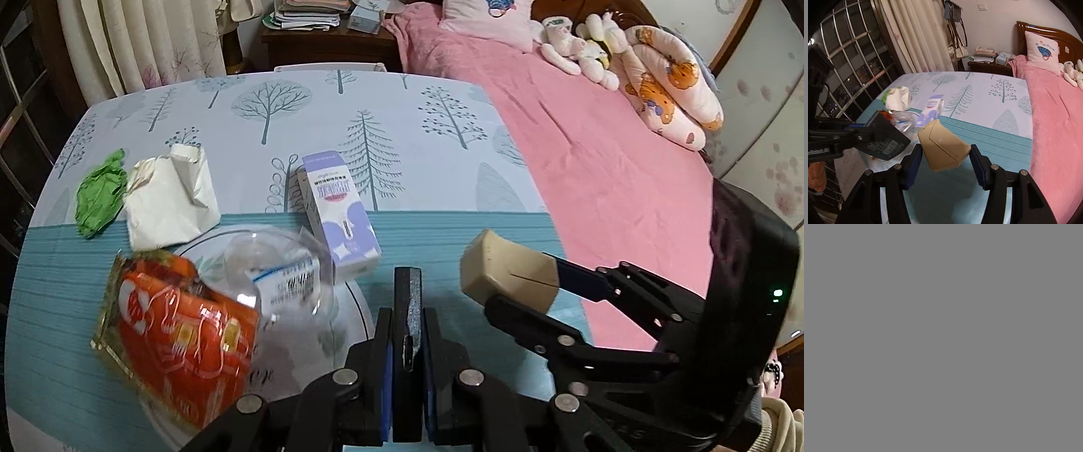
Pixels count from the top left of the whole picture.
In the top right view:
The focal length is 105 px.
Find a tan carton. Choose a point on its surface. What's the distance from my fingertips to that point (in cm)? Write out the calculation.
Where the fingertips would meet: pixel (946, 147), depth: about 12.9 cm
Tan carton: pixel (944, 146), depth: about 10.7 cm
Forward = object depth - fingertip depth = 10.7 - 12.9 = -2.2 cm
Right of the fingertips: about -0.3 cm
Down from the fingertips: about -0.7 cm
Total distance = sqrt(forward^2 + right^2 + down^2) = sqrt((-2.2)^2 + (-0.3)^2 + (-0.7)^2) = 2.3 cm
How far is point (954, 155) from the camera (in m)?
0.100
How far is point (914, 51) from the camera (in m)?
0.593
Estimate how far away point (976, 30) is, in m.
0.852
